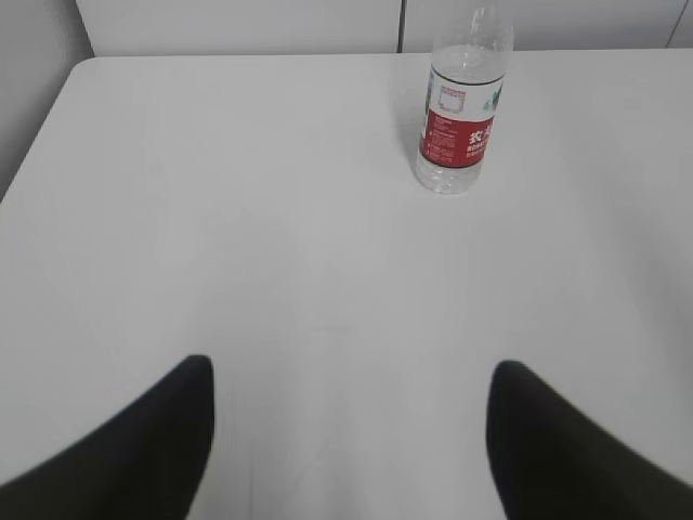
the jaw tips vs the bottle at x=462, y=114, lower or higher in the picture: lower
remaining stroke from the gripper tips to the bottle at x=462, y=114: 13.8 inches
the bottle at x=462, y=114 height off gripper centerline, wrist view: up 0.6 inches
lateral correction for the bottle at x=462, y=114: right 3.6 inches
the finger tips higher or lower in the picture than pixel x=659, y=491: higher
